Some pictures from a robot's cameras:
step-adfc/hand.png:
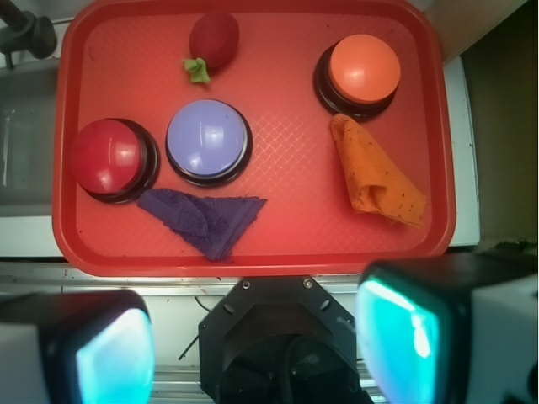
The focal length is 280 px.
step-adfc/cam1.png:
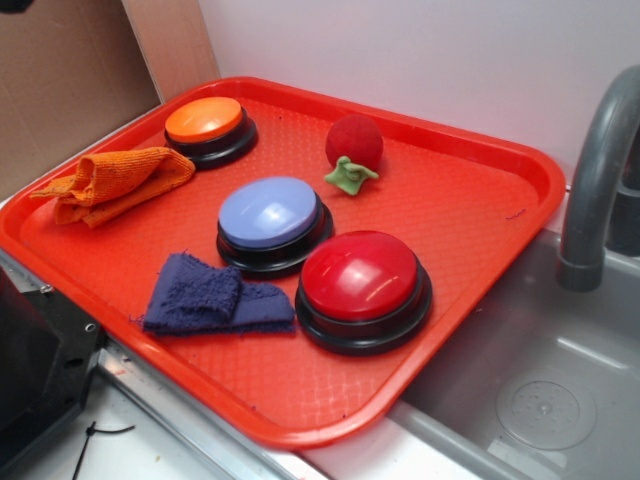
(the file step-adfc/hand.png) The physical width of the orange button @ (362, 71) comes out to 7.2 cm.
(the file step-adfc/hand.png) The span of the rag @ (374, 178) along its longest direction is 11.2 cm.
